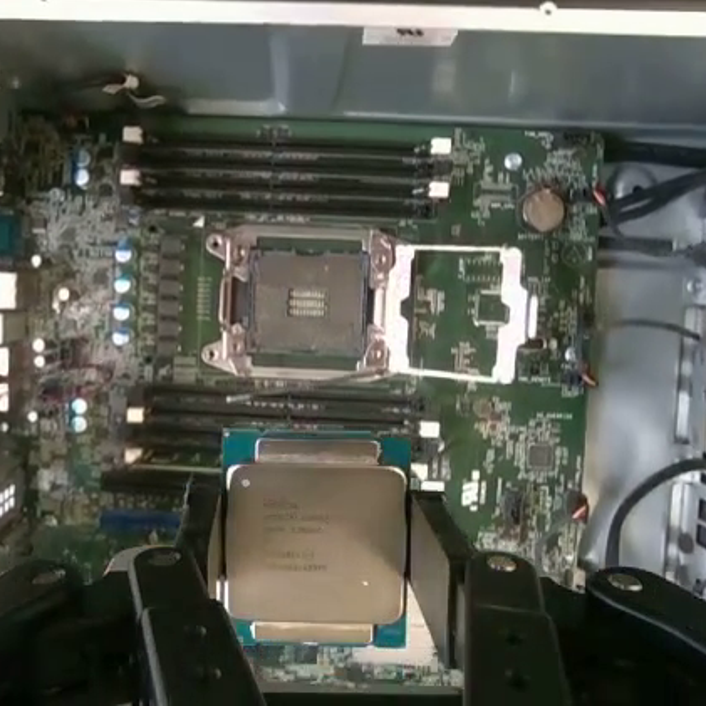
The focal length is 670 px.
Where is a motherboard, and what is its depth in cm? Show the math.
Pixel: (260, 274)
Edges: (28, 341), (588, 358)
Size in the image = √((588 − 28)² + (358 − 341)²) = 560 px
True size ≈ 27.6 cm
Distance = focal length × true size / size in the image = 670 × 27.6 / 560 = 33.0 cm
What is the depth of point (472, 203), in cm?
32.9
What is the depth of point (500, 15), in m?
0.178
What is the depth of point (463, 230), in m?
0.330
